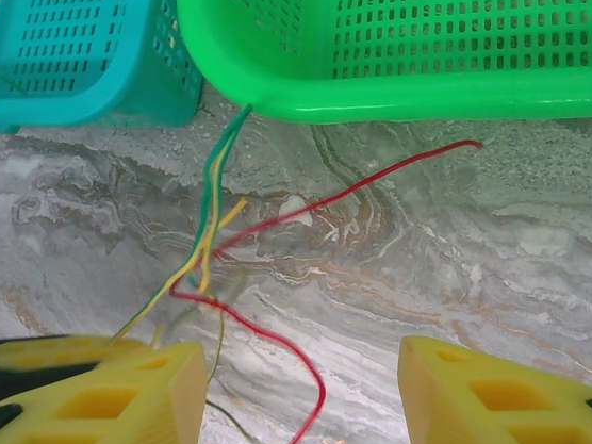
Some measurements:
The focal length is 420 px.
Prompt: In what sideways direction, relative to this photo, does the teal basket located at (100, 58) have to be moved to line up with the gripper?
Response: right

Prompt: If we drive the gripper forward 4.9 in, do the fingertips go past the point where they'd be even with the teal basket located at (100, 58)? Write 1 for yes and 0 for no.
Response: 0

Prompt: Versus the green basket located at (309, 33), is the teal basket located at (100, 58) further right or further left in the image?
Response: left

